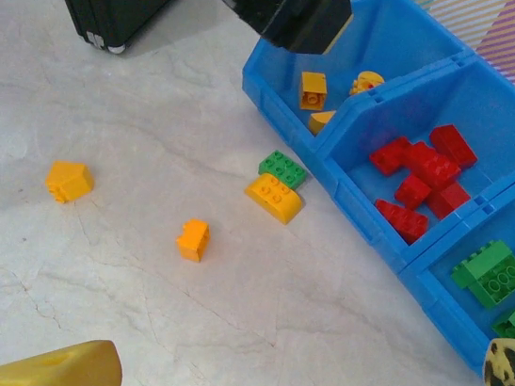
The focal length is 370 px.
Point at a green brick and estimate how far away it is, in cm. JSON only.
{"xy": [277, 165], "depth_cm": 43.5}
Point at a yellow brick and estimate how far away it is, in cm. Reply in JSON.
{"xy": [273, 195], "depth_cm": 41.1}
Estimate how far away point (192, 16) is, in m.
0.577
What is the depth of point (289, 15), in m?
0.238
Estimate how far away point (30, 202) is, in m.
0.385
